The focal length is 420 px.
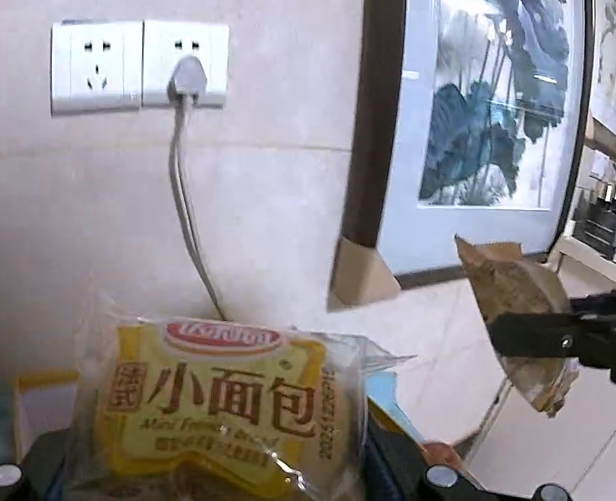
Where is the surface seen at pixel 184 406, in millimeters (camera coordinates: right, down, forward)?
(-26, 33, 81)

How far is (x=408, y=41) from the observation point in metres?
0.442

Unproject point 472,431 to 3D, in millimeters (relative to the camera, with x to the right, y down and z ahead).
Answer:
(565, 563, 1192)

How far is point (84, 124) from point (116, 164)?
51mm

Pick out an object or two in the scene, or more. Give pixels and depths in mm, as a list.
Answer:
- box [40,398]: 323 mm
- yellow mini bread pack [223,406]: 83 mm

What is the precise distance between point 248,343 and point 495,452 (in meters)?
1.392

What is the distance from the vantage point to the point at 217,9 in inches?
13.99

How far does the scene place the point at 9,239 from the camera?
32.0cm

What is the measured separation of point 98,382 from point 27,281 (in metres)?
0.346

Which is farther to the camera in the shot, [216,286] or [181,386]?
[216,286]

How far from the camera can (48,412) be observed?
0.333 meters

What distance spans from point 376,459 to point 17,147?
0.376 meters

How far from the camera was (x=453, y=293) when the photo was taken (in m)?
0.753

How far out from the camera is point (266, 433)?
0.082m

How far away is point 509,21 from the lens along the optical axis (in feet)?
1.793

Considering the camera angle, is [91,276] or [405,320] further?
[405,320]

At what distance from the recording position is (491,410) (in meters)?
1.177

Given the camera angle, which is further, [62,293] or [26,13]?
[62,293]
